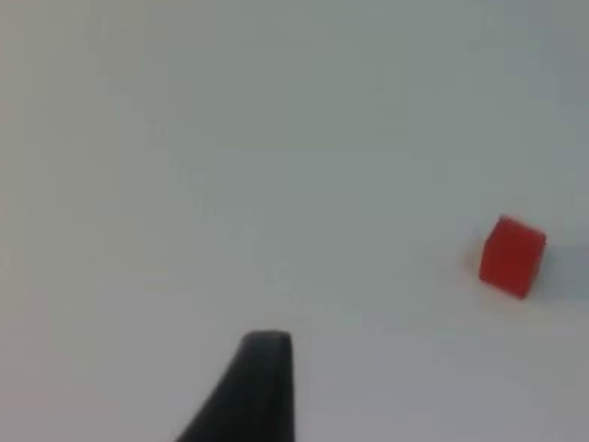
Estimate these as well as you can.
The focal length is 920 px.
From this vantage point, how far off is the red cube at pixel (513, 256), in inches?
approximately 20.2 inches

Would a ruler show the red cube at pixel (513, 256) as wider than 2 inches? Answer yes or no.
no

